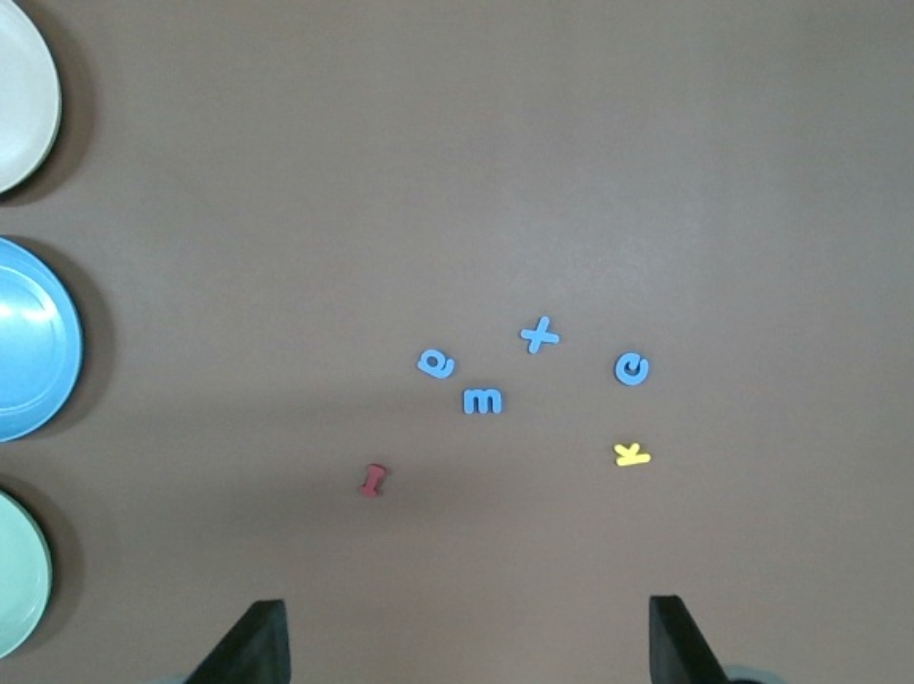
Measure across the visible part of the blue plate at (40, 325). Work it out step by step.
True size ≈ 15.4 cm
Opposite edges: (41, 263), (41, 426)
Apparent size = 426 − 263 = 163 px
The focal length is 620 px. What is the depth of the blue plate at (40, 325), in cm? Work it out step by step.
Distance = focal length × true size / apparent size = 620 × 15.4 / 163 = 58.6 cm
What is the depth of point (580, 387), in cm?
60.2
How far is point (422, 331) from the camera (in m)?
0.594
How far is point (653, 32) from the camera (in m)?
0.564
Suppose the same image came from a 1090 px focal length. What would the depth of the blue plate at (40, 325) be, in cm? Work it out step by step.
Distance = focal length × true size / apparent size = 1090 × 15.4 / 163 = 103.0 cm
